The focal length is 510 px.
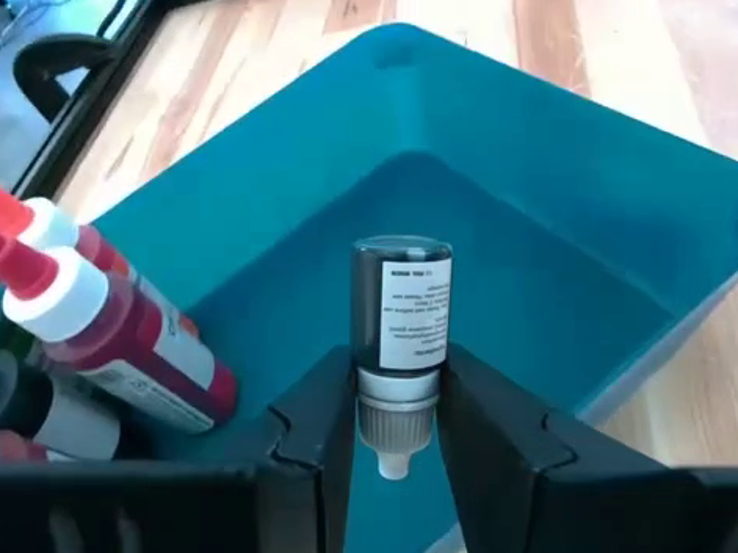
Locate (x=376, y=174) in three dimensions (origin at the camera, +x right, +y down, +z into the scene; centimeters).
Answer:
(0.4, -5.5, 27.8)

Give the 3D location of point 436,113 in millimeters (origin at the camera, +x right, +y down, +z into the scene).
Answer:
(33, -81, 255)

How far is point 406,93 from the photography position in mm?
257

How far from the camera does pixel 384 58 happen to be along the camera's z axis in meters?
0.245

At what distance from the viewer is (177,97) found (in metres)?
0.388

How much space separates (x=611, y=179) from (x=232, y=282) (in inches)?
7.05

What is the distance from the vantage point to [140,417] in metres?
0.212

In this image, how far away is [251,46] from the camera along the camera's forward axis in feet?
1.323

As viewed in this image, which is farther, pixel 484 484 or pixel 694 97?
pixel 694 97

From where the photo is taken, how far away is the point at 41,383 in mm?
167

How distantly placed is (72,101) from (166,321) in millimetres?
315

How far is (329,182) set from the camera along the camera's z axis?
0.271 metres

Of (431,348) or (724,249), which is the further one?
(724,249)

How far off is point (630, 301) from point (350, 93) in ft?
0.518

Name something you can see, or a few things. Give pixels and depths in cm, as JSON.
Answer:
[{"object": "teal tray", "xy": [663, 229], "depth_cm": 17.8}, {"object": "dark dropper bottle", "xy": [400, 314], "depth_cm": 9.0}]

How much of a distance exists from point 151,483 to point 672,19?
0.352 metres

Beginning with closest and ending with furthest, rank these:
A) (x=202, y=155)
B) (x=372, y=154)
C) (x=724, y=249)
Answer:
(x=724, y=249) < (x=202, y=155) < (x=372, y=154)

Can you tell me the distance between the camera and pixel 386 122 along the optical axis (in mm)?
270
